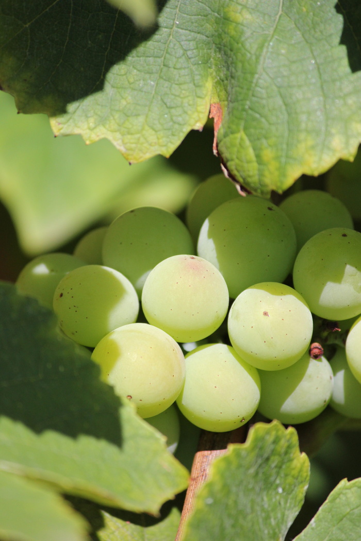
### I'm about to grab the green grape located at (248, 242). How wide is it, in mm?
15

### How much is the width of the unripe grape located at (142, 366), in mm?
13

### What's the distance from my viewpoint to the unripe grape located at (142, 366), in mm?
102

### What's the length of the vector from the green grape located at (248, 242) to the unripe grape located at (142, 366), in mm?
27

### The green grape located at (248, 242) — depth, in mm?
114

